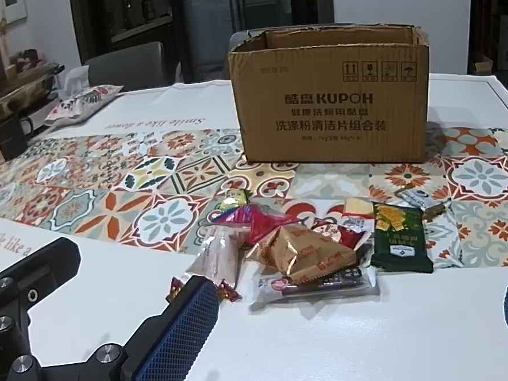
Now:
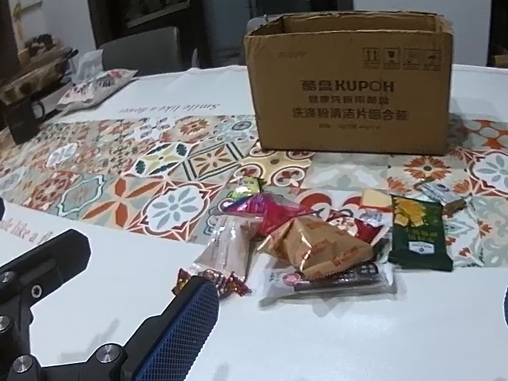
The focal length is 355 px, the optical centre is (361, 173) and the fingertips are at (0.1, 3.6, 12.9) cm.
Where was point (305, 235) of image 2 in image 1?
[291, 242]
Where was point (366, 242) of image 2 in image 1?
[350, 248]
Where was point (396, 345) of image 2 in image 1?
[384, 346]
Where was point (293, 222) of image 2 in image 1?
[279, 230]
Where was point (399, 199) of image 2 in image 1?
[380, 205]
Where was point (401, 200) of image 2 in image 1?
[382, 207]
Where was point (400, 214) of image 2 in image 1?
[382, 220]
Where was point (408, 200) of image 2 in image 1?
[389, 206]
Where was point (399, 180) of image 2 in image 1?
[380, 188]
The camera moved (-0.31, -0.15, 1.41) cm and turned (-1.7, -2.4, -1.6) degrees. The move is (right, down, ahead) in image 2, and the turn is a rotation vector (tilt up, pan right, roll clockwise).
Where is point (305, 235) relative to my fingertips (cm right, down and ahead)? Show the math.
Match in image 1: (291, 242)
Lens distortion: small
With the camera's turn undone = (291, 242) rotated by (1.7, 2.4, 1.6) degrees = (305, 229)
Parallax in y = 229 - 235 = -6 px, too small to triangulate
Estimated depth ≈ 25.8 cm
Right of the camera ≈ -4.2 cm
Down from the camera ≈ 4.6 cm
Offset = (right, down, depth) - fingertips = (-4.2, 4.6, 25.8) - (0.1, 3.6, 12.9) = (-4.3, 1.0, 12.9) cm
Is that point where the fingertips would close? no
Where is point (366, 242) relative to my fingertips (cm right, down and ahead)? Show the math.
Match in image 1: (350, 248)
Lens distortion: small
With the camera's turn undone = (350, 248) rotated by (1.7, 2.4, 1.6) degrees = (363, 237)
Parallax in y = 237 - 242 = -5 px, too small to triangulate
Estimated depth ≈ 29.0 cm
Right of the camera = (x - centre x) * depth / focal length = (366 - 361) * 29.0 / 355 = 0.4 cm
Down from the camera = (y - centre y) * depth / focal length = (242 - 173) * 29.0 / 355 = 5.6 cm
Offset = (right, down, depth) - fingertips = (0.4, 5.6, 29.0) - (0.1, 3.6, 12.9) = (0.3, 2.0, 16.1) cm
Is that point where the fingertips would close? no
